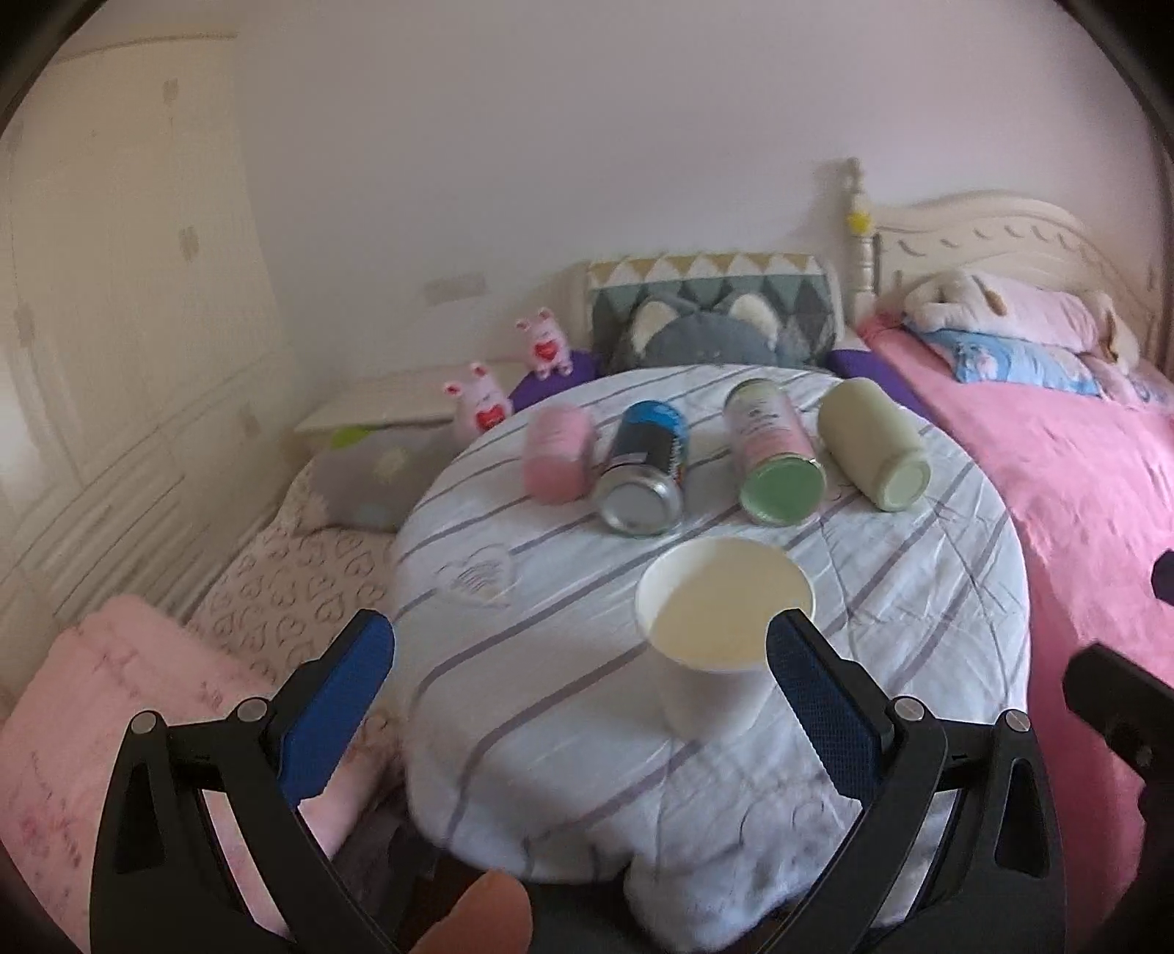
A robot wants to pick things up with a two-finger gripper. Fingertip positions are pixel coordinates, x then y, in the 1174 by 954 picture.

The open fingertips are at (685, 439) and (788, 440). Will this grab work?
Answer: No

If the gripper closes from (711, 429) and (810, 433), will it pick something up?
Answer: Yes

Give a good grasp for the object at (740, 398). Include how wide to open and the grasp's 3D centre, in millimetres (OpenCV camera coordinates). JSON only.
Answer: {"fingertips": [[714, 439], [814, 443]], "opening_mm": 88, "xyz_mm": [158, -35, 355]}

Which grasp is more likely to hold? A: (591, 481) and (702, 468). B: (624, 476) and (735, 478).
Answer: A

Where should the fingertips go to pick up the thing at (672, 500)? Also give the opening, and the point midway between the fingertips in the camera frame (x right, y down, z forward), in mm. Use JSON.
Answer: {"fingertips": [[597, 467], [703, 465]], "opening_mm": 86, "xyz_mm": [59, -13, 359]}

